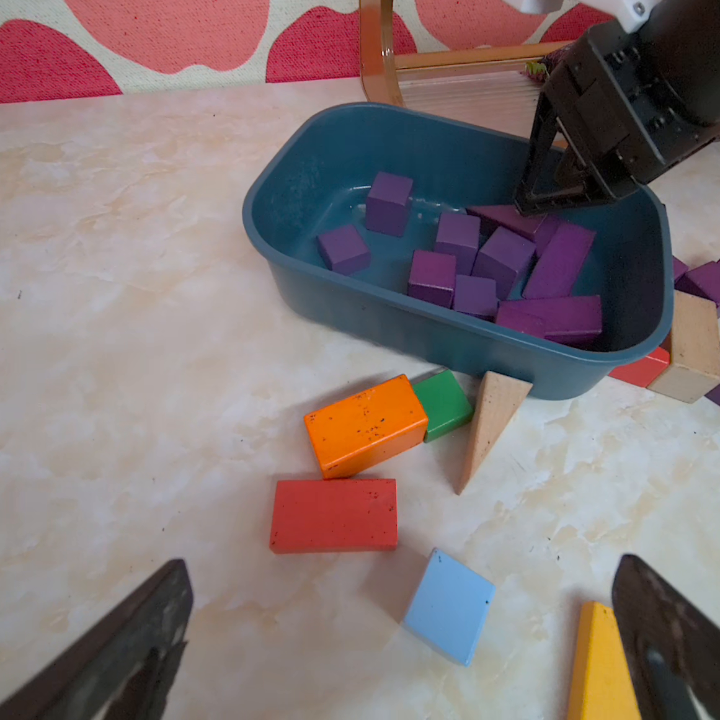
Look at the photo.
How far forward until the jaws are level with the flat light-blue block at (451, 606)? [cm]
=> That'd be 4.3 centimetres.
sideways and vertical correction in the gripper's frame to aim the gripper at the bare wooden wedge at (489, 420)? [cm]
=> Go 4.8 centimetres right and 4.5 centimetres down.
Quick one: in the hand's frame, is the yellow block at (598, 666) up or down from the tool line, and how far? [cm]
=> It's 10.4 centimetres down in the gripper's frame.
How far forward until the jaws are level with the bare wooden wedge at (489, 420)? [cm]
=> That'd be 11.2 centimetres.
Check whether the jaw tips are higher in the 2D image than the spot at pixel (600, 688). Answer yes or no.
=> Yes.
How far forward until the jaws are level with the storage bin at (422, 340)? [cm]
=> That'd be 15.0 centimetres.
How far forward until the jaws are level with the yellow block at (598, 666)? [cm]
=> That'd be 3.5 centimetres.
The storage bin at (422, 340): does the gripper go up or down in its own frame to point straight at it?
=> Shift down.
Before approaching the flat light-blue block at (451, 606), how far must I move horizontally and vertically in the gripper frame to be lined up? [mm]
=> It's 22 millimetres right and 80 millimetres down.
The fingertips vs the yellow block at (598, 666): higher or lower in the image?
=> In the image, the fingertips appear higher than the yellow block at (598, 666).
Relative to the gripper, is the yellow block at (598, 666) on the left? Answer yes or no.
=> No.
